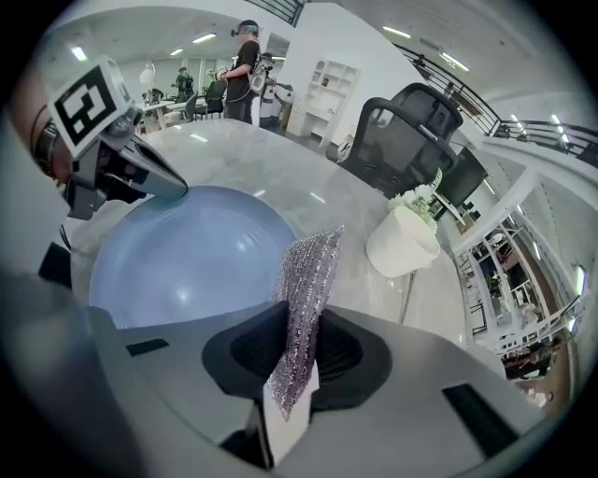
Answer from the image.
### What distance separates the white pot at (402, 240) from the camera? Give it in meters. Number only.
0.170

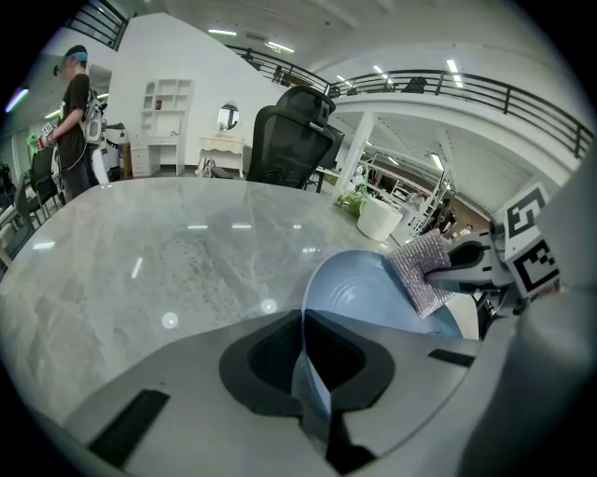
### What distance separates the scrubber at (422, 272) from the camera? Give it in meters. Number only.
0.175

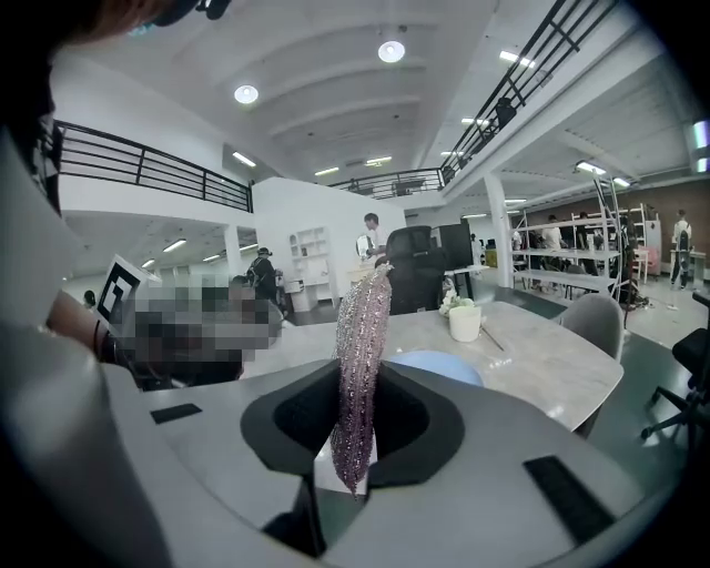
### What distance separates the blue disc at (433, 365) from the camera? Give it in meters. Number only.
0.384

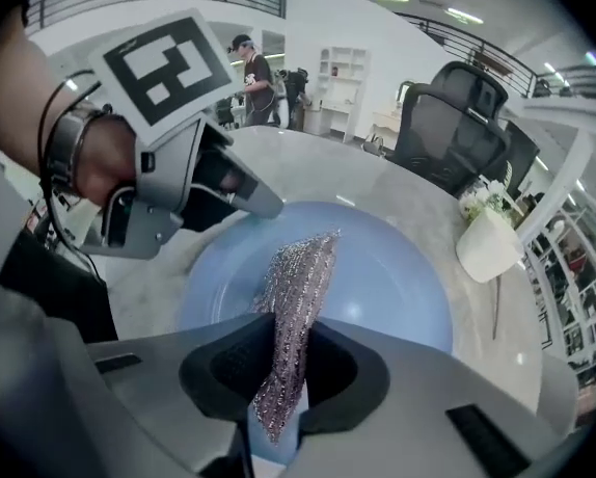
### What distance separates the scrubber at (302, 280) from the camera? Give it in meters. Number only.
0.092

